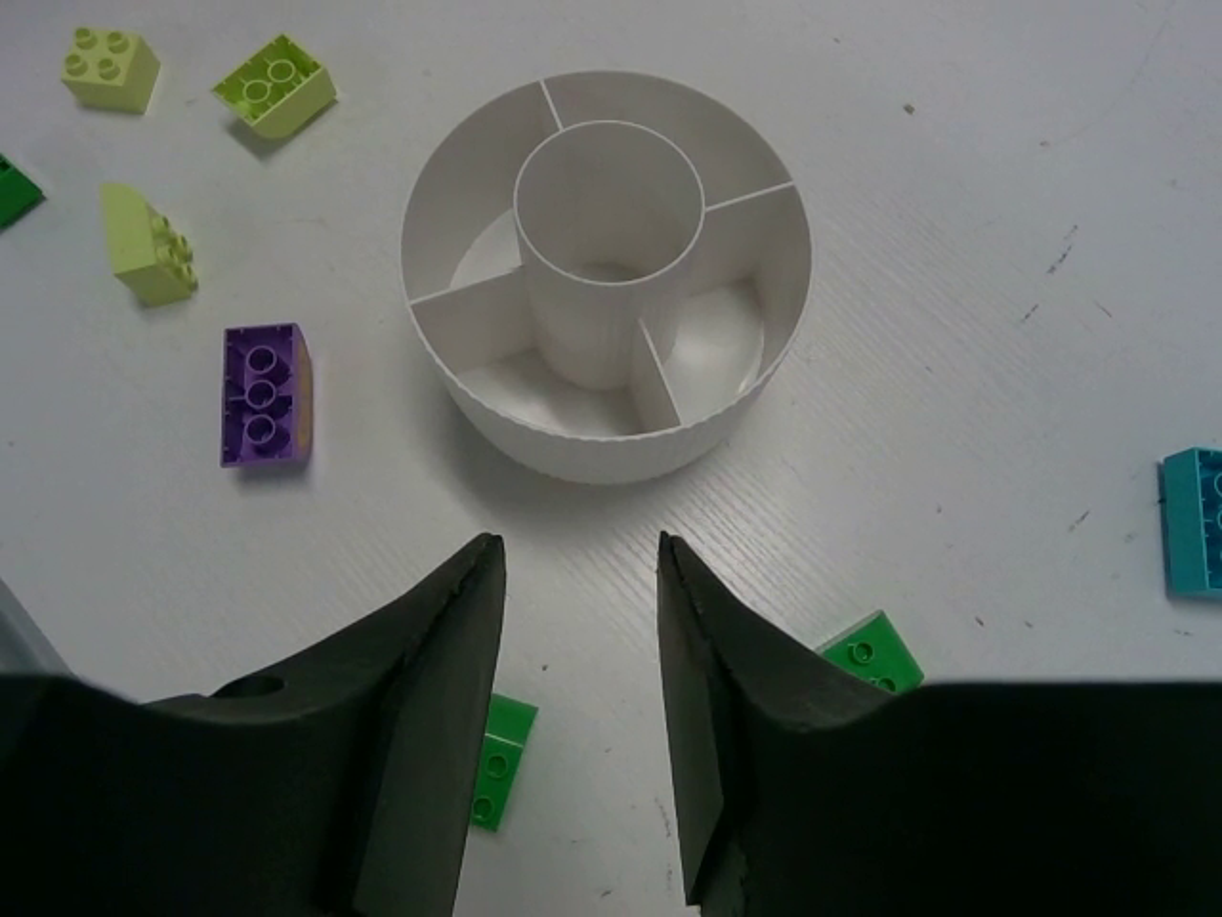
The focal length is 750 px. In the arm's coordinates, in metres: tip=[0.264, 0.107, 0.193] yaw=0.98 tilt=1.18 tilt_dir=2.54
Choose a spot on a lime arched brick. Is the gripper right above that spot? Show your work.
Lime arched brick: pixel (281, 86)
Where the gripper would land: (578, 629)
Offset right in the image ≈ -0.152 m
Offset up in the image ≈ 0.257 m
Image right, in the arm's axes = (cos(yaw), sin(yaw)) = (cos(0.98), sin(0.98)) = (0.557, 0.830)
Image up, in the arm's axes = (-sin(yaw), cos(yaw)) = (-0.830, 0.557)
Move = offset right × image right + offset up × image up = -0.152 × (0.557, 0.830) + 0.257 × (-0.830, 0.557) = (-0.298, 0.017) m
Target = tip + move = (0.264, 0.107) + (-0.298, 0.017) = (-0.034, 0.124) m
Distance to move = √((-0.298)² + 0.017²) = 0.298 m
Lined up (within 0.02 m)? 0.298 ≥ 0.02, so no
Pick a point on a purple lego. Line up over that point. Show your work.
Purple lego: pixel (270, 377)
Where the gripper would land: (578, 629)
Offset right in the image ≈ -0.137 m
Offset up in the image ≈ 0.104 m
Image right, in the arm's axes = (cos(yaw), sin(yaw)) = (cos(0.98), sin(0.98)) = (0.557, 0.830)
Image up, in the arm's axes = (-sin(yaw), cos(yaw)) = (-0.830, 0.557)
Move = offset right × image right + offset up × image up = -0.137 × (0.557, 0.830) + 0.104 × (-0.830, 0.557) = (-0.163, -0.056) m
Target = tip + move = (0.264, 0.107) + (-0.163, -0.056) = (0.101, 0.051) m
Distance to move = √((-0.163)² + (-0.056)²) = 0.172 m
Lined up before moving (within 0.02 m)? 0.172 ≥ 0.02, so no
